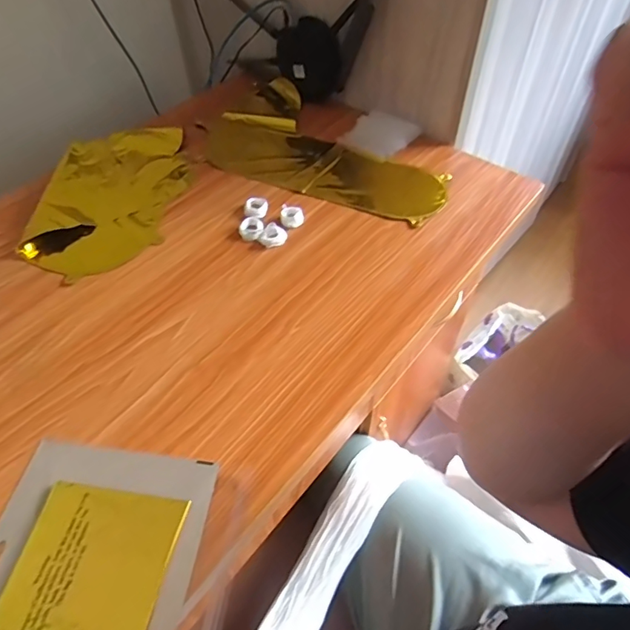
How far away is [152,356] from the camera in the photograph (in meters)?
0.467

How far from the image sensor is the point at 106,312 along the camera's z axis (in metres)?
0.503

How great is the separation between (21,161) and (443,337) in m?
0.944

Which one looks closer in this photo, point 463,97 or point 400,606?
point 400,606

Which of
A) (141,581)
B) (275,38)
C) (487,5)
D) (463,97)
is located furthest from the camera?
(275,38)

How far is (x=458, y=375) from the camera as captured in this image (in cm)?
111.7

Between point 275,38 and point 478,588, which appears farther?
point 275,38

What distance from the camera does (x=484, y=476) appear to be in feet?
1.078

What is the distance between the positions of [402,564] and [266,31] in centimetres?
78.8

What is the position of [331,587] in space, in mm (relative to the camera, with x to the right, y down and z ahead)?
(19, 305, 529)

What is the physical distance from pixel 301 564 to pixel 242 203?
444 mm

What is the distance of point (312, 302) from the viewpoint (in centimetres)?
50.7

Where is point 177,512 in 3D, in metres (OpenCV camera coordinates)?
(-0.107, 0.154, 0.367)

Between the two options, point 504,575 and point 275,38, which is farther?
point 275,38

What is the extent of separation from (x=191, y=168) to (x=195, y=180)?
2.9 centimetres

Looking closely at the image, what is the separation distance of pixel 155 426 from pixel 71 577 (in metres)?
0.125

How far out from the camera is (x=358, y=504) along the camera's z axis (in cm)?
58.0

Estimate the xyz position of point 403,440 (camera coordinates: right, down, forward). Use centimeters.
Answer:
(18.8, 26.6, 100.5)

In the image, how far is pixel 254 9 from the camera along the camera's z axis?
29.43 inches

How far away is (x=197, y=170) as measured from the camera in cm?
66.3

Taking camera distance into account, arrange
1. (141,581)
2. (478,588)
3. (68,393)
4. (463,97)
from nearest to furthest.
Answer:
(141,581)
(68,393)
(478,588)
(463,97)

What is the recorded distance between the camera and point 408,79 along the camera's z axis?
670 mm

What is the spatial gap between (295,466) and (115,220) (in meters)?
0.401
